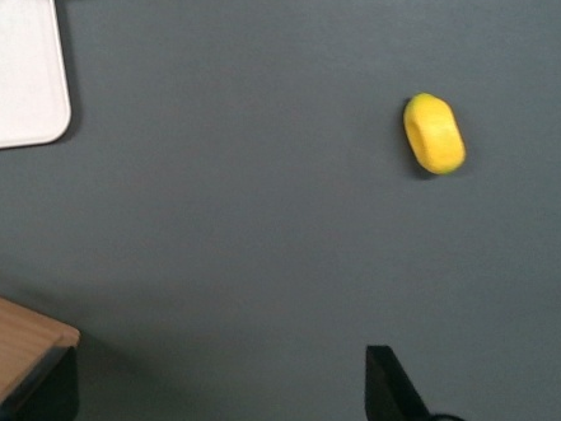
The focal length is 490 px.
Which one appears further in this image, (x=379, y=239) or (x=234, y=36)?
(x=379, y=239)

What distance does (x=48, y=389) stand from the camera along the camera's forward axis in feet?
0.389

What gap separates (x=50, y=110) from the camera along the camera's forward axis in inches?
20.79

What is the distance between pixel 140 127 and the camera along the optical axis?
0.538 metres

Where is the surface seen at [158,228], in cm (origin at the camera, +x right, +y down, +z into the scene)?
(-14.2, 2.0, 56.2)

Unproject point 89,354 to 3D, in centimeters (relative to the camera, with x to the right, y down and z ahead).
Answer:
(-23.3, 17.6, 59.1)

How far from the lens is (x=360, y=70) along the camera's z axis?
536 mm

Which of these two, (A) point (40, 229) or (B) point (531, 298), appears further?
(B) point (531, 298)

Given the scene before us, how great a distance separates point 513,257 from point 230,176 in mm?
339

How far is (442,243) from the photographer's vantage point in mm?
580

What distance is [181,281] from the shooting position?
577 mm

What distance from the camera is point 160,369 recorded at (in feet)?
1.962

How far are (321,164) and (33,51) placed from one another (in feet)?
1.128

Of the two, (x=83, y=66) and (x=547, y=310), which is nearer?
(x=83, y=66)

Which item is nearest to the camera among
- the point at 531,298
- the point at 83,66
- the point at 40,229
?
the point at 83,66

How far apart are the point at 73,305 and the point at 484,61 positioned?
54.7 centimetres

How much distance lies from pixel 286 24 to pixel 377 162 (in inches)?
7.14

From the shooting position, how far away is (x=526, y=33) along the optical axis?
0.536m

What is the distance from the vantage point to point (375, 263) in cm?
58.2

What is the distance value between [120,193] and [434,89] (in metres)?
0.371

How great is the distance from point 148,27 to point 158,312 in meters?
0.328

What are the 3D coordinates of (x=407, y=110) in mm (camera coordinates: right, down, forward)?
(135, -108, 528)

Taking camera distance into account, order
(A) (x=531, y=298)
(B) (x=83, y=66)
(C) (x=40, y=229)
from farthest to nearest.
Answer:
1. (A) (x=531, y=298)
2. (C) (x=40, y=229)
3. (B) (x=83, y=66)
